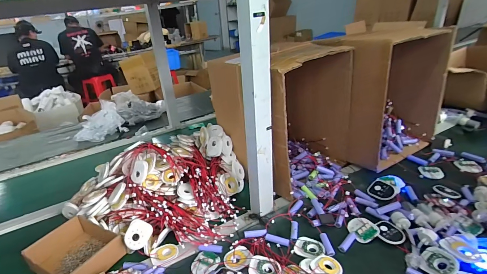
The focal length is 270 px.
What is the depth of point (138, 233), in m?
0.575
